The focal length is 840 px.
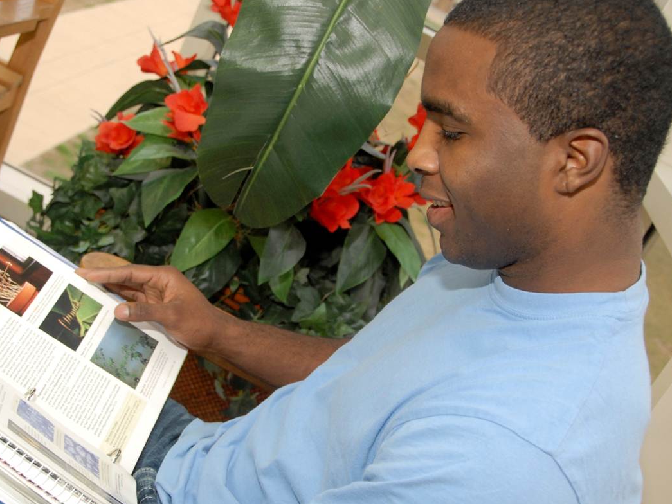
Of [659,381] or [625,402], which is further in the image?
[659,381]

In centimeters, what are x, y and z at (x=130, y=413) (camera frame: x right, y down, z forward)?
(-28, 22, 114)

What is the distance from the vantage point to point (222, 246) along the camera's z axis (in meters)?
1.56

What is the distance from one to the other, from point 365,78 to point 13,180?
1.95 metres

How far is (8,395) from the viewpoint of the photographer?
0.93 meters

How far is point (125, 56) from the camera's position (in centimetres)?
263

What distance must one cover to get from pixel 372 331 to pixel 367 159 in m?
0.69

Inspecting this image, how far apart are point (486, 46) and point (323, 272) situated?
3.02 feet

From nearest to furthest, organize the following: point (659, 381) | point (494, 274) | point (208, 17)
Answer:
1. point (494, 274)
2. point (659, 381)
3. point (208, 17)

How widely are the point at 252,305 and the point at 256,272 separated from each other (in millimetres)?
71

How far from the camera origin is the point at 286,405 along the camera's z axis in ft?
3.57

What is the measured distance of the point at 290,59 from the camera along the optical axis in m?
1.11

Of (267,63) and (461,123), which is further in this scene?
(267,63)

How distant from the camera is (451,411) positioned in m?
0.79

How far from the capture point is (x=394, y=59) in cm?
111

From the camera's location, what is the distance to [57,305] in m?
1.13

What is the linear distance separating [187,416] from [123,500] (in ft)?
1.12

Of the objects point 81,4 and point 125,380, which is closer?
point 125,380

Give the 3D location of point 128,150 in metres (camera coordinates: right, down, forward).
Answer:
(-0.43, -0.21, 1.72)

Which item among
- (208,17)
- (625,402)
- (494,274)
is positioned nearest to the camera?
(625,402)

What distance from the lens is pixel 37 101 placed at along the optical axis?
2671 mm

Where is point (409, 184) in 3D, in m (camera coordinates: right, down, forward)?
(0.14, -0.13, 1.62)

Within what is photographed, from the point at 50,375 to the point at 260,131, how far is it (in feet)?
1.39
